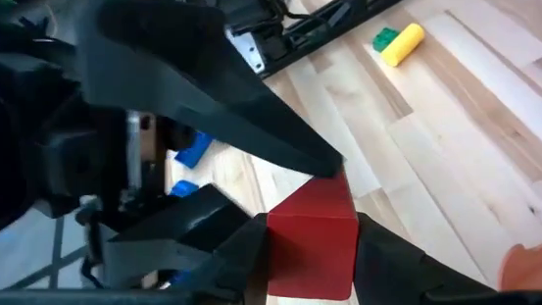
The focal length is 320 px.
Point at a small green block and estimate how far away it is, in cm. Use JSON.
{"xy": [387, 35], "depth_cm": 47.8}
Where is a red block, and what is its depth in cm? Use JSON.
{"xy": [313, 220], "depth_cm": 8.7}
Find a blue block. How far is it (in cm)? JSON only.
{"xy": [193, 158], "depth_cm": 54.3}
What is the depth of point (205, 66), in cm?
11.2
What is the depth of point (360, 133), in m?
0.447
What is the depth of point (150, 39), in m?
0.098
